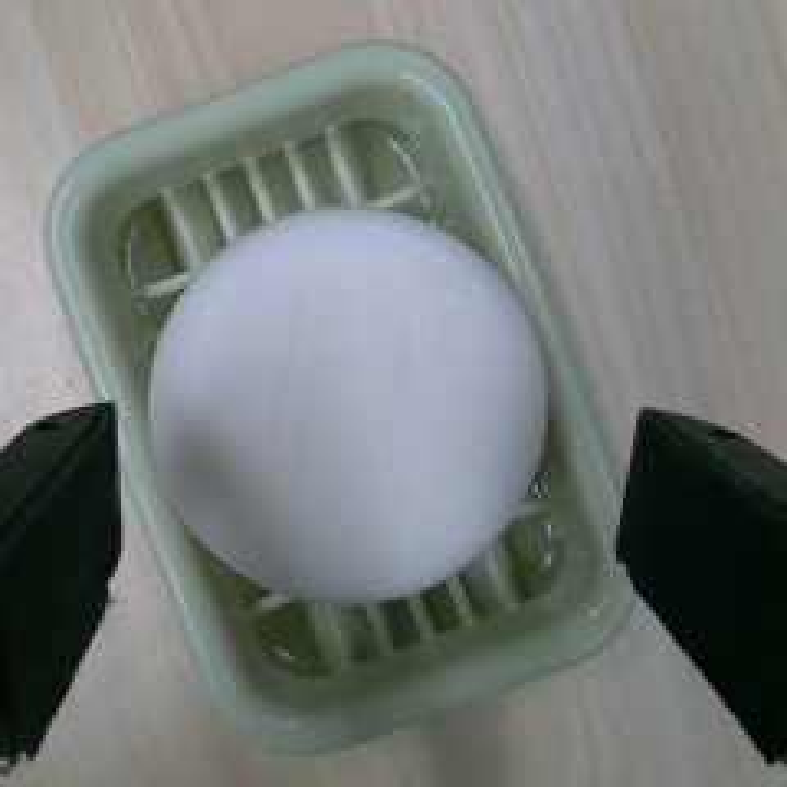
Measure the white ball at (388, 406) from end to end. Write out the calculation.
Actual span ≈ 6.4 cm
Edges: (149, 406), (545, 406)
Apparent span = 545 − 149 = 396 px
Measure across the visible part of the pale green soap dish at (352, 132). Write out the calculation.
Actual span ≈ 12.0 cm
Edges: (228, 92), (459, 702)
Apparent span = √((459 − 228)² + (702 − 92)²) = 652 px
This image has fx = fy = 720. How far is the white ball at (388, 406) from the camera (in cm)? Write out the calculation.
Distance = focal length × actual span / apparent span = 720 × 6.4 / 396 = 11.6 cm
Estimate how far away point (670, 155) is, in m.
0.161
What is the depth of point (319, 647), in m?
0.148
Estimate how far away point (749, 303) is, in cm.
16.0
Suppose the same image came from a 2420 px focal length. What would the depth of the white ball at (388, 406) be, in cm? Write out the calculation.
Distance = focal length × actual span / apparent span = 2420 × 6.4 / 396 = 39.1 cm
